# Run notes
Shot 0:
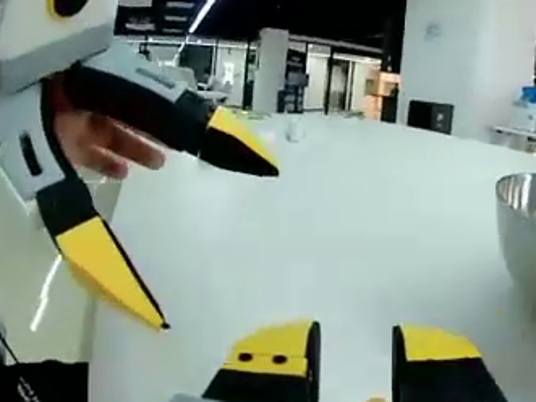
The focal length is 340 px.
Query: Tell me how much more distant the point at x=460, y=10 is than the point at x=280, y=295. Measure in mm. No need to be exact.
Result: 2080
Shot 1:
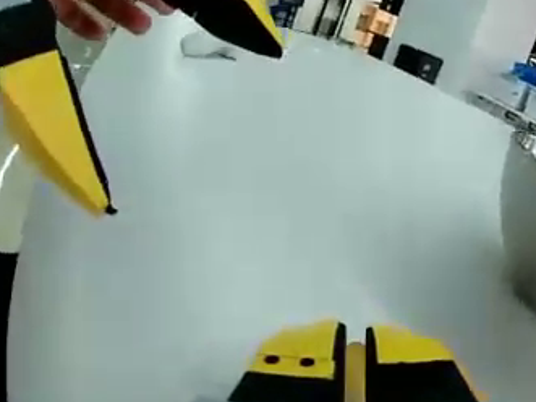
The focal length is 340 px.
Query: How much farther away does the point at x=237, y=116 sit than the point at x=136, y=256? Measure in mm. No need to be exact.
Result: 185
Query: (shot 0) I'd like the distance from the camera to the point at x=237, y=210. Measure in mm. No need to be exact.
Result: 401
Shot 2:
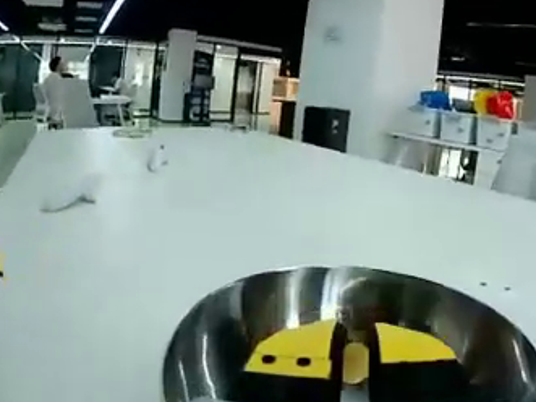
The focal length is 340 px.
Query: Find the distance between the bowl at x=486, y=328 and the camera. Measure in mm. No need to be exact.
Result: 175
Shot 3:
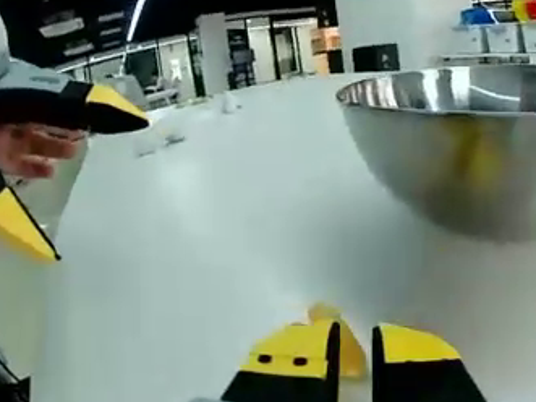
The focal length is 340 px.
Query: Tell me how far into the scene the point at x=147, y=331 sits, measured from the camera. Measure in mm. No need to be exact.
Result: 172
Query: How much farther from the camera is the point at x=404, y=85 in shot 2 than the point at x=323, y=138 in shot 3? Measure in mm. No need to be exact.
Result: 2355
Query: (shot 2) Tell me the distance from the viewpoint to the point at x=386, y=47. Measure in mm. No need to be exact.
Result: 2580
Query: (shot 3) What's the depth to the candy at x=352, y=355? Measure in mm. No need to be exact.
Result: 120
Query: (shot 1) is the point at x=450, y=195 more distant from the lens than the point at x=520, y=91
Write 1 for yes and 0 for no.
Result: 0
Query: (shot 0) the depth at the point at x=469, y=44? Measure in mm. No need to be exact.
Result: 2312
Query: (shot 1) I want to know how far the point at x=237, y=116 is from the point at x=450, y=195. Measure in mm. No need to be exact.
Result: 227
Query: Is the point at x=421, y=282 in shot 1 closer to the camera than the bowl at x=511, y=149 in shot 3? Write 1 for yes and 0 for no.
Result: 0
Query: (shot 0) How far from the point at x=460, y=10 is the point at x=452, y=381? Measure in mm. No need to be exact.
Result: 3259
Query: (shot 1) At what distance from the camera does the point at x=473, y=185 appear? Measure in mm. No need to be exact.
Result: 336
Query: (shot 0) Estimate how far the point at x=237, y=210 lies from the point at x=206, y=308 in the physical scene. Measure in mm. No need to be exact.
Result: 190
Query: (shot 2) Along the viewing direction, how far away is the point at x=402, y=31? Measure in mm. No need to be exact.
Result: 2632
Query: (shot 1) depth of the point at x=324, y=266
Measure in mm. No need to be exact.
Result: 178
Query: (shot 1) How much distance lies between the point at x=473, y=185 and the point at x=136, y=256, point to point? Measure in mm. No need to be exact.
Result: 348
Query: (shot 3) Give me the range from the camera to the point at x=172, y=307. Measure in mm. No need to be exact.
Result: 189
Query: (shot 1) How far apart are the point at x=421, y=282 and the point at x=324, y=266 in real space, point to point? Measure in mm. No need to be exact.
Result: 59
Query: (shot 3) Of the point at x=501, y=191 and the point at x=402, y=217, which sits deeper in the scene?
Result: point at x=402, y=217
